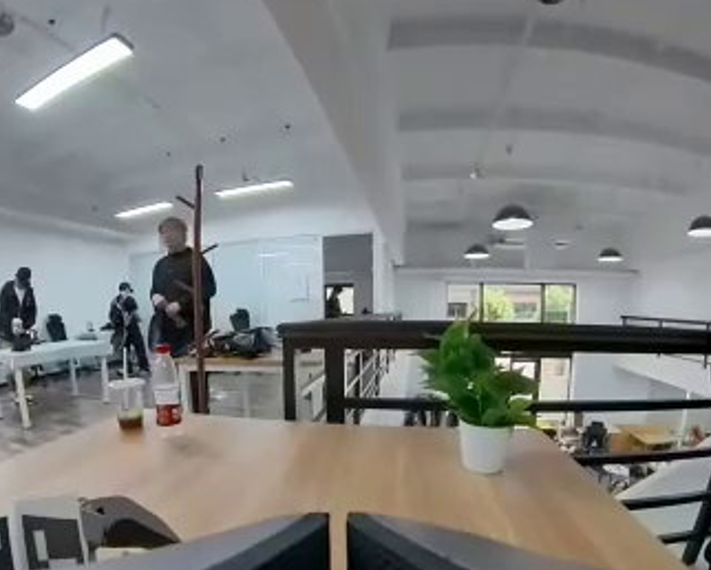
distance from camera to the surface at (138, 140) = 4.32 metres
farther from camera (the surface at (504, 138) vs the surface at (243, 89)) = the surface at (504, 138)
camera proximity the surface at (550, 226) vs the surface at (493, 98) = the surface at (493, 98)
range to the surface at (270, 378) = 4.36 metres
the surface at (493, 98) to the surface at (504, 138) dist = 0.85 metres
